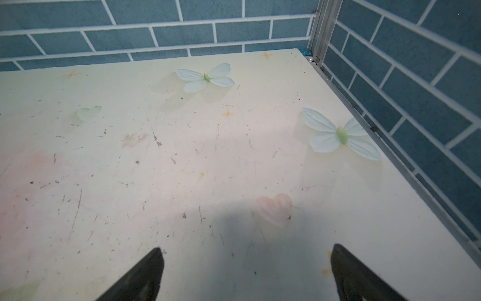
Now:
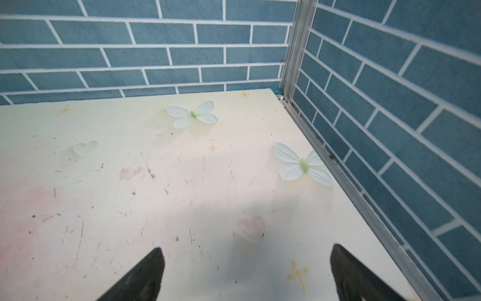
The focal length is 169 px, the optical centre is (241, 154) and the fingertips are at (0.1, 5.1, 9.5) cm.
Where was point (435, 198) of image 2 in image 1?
out of view
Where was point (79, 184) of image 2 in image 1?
[80, 150]
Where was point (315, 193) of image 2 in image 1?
[357, 169]
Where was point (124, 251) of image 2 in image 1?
[123, 226]
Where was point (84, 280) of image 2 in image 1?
[78, 255]
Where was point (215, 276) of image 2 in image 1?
[230, 264]
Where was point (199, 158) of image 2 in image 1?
[211, 125]
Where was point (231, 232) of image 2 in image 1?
[249, 211]
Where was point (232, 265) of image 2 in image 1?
[250, 252]
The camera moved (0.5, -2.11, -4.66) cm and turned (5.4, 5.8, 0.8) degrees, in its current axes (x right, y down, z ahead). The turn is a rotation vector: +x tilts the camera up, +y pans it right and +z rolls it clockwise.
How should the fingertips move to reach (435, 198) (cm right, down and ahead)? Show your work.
Match in image 1: out of view, so can't triangulate
Depth ≈ 21.2 cm
Right of the camera ≈ 24.4 cm
Down from the camera ≈ 5.1 cm
From the fingertips = (right, down, depth) − fingertips = (24.4, 5.1, 21.2) − (0.1, 5.1, 9.5) = (24.3, 0.0, 11.7) cm
Would the fingertips close on that exact spot? no
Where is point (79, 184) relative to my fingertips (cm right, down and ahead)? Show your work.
Match in image 1: (80, 150)
Lens distortion: small
With the camera's turn undone = (80, 150) rotated by (-5.4, -5.8, -0.8) degrees = (43, 169)
Disparity in x = 43 − 79 = -36 px
Pixels from centre = 43 − 241 = -198 px
Depth = (focal length × move right − pixels from centre × move ahead) ÷ disparity = (169 × 0.5 − (-198) × (-4.66)) ÷ (-36) = (84.5 − 922.68) ÷ (-36) = -838.18 ÷ (-36) = 23.3 cm
Right of the camera ≈ -22.5 cm
Down from the camera ≈ 3.8 cm
From the fingertips = (right, down, depth) − fingertips = (-22.5, 3.8, 23.3) − (0.1, 5.1, 9.5) = (-22.6, -1.3, 13.8) cm
Would the fingertips close on that exact spot? no
